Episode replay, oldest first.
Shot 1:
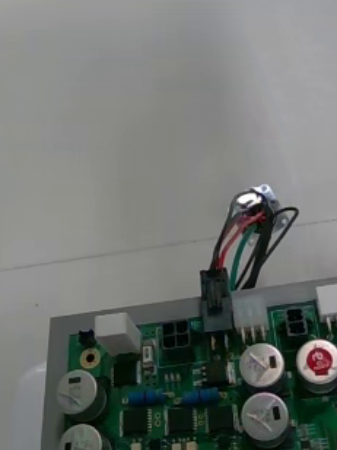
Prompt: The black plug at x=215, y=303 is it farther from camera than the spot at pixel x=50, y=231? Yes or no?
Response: no

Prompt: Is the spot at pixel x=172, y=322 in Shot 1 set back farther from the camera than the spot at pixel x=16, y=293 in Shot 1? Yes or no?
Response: no

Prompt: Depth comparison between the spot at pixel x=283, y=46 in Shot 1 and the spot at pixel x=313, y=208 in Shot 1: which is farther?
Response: the spot at pixel x=283, y=46 in Shot 1

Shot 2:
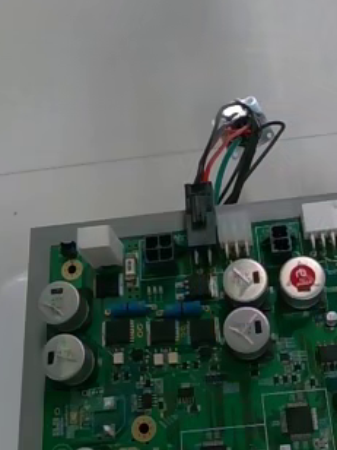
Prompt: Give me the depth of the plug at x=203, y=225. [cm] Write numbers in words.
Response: twenty-five centimetres

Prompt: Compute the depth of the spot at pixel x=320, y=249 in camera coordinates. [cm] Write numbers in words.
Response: twenty-four centimetres

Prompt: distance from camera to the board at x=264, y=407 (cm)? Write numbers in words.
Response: twenty-two centimetres

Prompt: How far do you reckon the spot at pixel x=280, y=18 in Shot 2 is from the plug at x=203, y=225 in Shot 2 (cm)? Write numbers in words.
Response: thirty centimetres

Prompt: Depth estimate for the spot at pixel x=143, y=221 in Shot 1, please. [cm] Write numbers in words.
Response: forty-seven centimetres

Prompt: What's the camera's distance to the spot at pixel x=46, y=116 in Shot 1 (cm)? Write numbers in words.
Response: fifty-seven centimetres

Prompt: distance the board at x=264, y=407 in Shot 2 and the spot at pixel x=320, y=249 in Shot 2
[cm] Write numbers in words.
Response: seven centimetres

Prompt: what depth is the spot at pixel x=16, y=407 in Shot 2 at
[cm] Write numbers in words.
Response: thirty-eight centimetres

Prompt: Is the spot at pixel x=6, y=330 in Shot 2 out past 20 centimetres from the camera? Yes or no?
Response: yes

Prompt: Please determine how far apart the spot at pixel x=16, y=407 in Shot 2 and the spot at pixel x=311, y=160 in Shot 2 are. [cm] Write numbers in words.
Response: twenty-six centimetres

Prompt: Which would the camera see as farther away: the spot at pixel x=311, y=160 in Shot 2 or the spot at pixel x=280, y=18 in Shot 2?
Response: the spot at pixel x=280, y=18 in Shot 2

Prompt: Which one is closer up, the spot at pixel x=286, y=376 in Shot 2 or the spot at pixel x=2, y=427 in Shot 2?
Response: the spot at pixel x=286, y=376 in Shot 2

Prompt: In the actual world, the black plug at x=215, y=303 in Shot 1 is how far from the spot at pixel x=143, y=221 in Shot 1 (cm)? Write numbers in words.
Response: twenty-three centimetres

